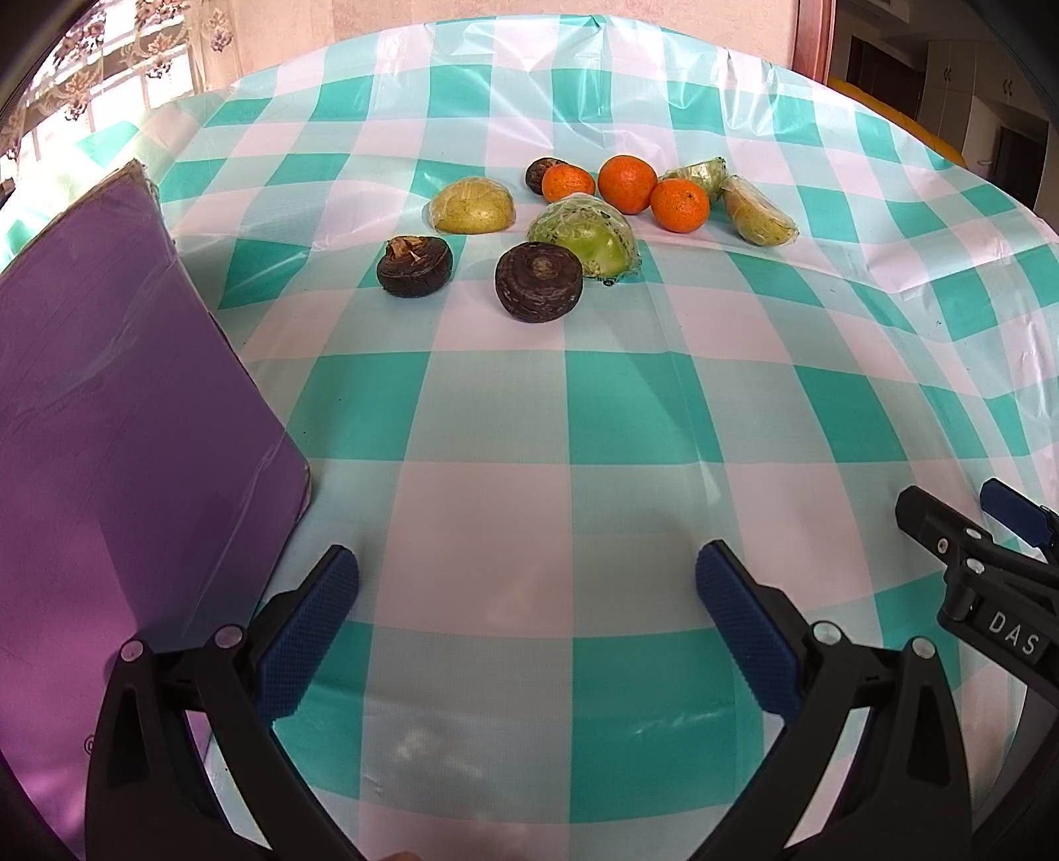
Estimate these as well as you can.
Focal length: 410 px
In the real world, how wide is the dark round fruit @ <538, 276>? No need to be exact. 4 cm
Guess how far the dark round fruit @ <538, 276> is from the lens. No need to be exact. 17 cm
